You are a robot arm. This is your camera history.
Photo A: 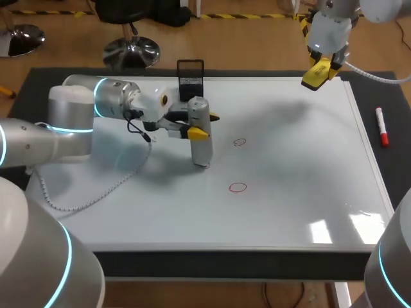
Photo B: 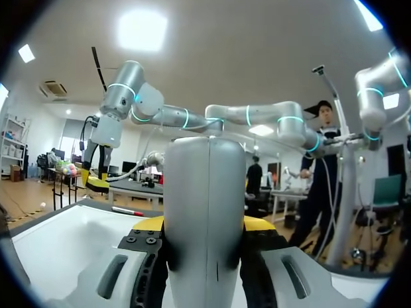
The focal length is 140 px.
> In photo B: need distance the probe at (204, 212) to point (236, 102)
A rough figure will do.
Close to 3.14 m.
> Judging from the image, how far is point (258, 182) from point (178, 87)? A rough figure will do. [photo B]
Roughly 2.80 m.
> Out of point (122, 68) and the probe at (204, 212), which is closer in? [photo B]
The probe at (204, 212) is closest.
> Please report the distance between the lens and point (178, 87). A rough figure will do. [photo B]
The depth is 2.57 m.
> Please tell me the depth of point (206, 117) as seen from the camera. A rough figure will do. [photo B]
Roughly 0.71 m.
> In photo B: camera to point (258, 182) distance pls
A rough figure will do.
Close to 3.17 m.
